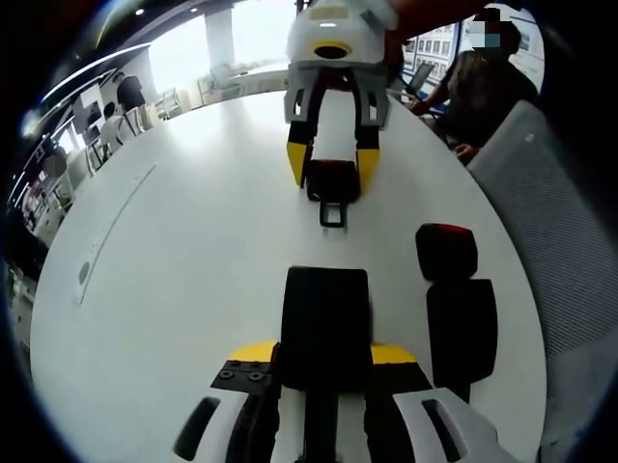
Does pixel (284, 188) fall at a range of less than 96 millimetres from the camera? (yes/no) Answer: No.
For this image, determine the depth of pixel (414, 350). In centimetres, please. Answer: Approximately 11.7 centimetres.
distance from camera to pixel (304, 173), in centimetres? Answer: Approximately 20.4 centimetres.
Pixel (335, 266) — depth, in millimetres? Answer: Approximately 157 millimetres.
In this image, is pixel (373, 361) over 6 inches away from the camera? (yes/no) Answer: No.
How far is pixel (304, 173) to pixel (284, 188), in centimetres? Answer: Approximately 2.7 centimetres.
